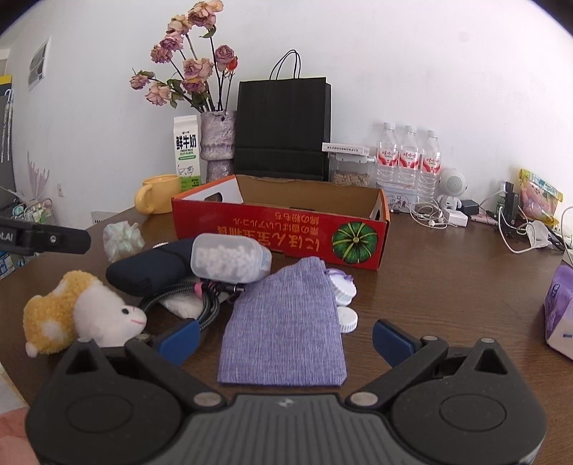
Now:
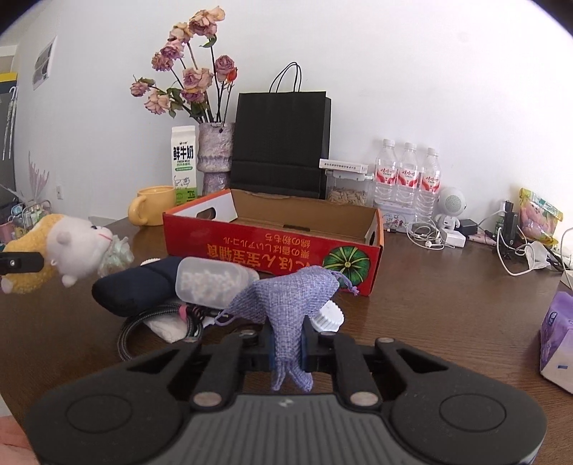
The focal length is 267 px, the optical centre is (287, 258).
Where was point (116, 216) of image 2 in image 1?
[119, 209]
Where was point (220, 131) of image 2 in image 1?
[222, 119]
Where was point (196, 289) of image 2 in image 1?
[211, 265]
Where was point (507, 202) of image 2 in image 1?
[507, 183]
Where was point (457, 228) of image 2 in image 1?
[458, 208]
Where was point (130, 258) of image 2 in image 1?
[141, 243]
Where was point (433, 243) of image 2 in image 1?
[436, 222]
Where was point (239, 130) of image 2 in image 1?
[241, 117]
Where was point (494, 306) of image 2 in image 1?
[498, 280]
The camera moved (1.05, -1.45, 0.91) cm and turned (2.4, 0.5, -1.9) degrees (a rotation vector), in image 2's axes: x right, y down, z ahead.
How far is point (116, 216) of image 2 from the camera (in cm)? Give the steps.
Same point in image 1: (119, 209)
Lens distortion: too large to triangulate
Depth: about 107.6 cm
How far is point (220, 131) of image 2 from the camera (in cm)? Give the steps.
Same point in image 1: (222, 119)
Lens distortion: too large to triangulate
Depth: about 66.8 cm
